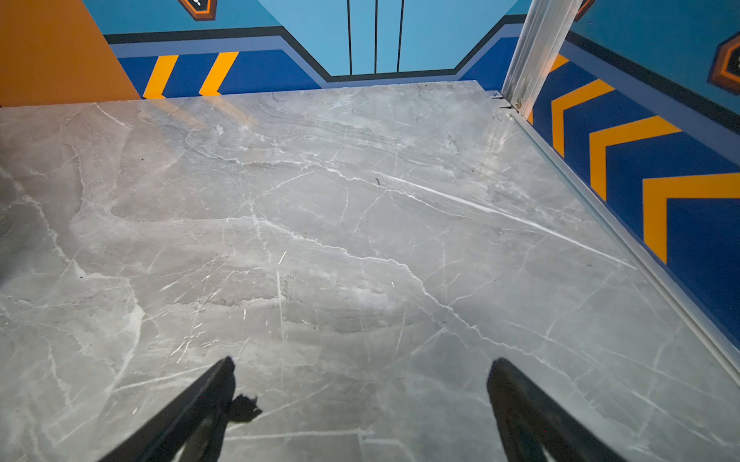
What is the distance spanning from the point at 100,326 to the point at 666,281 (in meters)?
0.414

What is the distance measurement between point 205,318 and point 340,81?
357 mm

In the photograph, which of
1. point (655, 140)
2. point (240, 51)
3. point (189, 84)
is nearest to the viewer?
point (655, 140)

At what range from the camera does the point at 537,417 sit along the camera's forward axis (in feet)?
0.227

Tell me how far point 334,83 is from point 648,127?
379 mm

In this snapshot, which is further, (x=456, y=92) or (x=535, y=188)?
(x=456, y=92)

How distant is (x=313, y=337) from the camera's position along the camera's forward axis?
0.173 metres

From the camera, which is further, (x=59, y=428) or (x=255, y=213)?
(x=255, y=213)

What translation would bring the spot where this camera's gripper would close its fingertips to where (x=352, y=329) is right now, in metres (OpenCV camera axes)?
(-0.006, 0.017, 0.081)

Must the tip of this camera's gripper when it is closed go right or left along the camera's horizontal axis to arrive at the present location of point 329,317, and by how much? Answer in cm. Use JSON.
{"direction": "left", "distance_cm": 2.2}

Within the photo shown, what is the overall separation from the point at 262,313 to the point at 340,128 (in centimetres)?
23.2

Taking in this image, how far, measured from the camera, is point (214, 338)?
173 millimetres

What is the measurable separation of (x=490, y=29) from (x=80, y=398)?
548 millimetres

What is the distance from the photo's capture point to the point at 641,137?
0.872 ft

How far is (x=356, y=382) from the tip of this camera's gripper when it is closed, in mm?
74

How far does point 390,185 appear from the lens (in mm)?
265

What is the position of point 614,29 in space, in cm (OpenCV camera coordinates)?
(28.1, -20.2, 28.8)

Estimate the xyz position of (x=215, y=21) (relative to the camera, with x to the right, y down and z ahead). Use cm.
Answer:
(-19.0, -24.7, 33.7)

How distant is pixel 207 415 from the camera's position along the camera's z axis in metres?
0.079

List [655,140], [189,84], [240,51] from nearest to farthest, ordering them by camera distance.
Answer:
[655,140], [240,51], [189,84]

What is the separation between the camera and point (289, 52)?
371 millimetres

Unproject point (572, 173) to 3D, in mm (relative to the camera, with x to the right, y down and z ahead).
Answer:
(223, -49, 274)

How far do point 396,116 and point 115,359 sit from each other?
0.349 meters

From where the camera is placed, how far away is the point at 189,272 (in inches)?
8.06

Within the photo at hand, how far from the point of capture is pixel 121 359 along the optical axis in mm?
166

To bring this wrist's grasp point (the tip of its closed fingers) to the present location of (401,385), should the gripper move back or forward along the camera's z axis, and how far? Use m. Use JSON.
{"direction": "forward", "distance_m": 0.061}

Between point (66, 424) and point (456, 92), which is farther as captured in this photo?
point (456, 92)
